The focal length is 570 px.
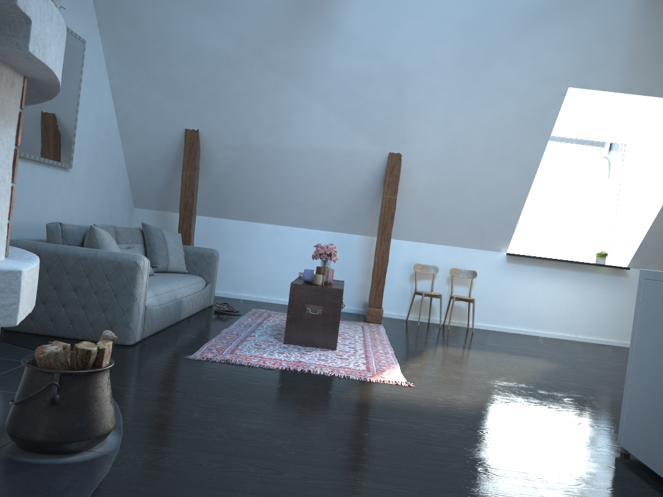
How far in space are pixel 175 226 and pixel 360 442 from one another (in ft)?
16.6

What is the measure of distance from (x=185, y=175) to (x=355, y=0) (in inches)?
102

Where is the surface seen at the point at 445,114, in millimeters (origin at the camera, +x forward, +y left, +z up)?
(5808, -1156, 1352)

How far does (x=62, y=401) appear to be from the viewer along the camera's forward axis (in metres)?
2.05

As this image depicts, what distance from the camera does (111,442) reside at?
7.35 ft

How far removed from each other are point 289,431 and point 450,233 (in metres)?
4.64

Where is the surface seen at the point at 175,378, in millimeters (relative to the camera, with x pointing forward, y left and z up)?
(3212, 875, -730)

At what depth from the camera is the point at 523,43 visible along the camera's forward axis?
5258 mm

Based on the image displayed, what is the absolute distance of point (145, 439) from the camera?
2.30m

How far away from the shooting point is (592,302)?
691 cm

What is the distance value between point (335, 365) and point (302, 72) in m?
3.06

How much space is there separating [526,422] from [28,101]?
308cm

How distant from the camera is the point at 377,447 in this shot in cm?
252

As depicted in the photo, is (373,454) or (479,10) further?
(479,10)

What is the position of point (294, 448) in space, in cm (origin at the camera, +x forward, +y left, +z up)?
(240, 15, -84)

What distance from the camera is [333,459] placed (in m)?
2.33

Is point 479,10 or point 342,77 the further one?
point 342,77

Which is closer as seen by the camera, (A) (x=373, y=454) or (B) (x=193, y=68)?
(A) (x=373, y=454)

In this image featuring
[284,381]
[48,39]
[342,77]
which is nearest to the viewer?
[48,39]

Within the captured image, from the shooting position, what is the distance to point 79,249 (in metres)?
3.89

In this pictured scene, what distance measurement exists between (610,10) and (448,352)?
10.8ft

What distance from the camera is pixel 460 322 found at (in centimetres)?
695

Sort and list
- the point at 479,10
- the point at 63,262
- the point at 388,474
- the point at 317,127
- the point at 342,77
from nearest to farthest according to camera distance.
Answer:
1. the point at 388,474
2. the point at 63,262
3. the point at 479,10
4. the point at 342,77
5. the point at 317,127
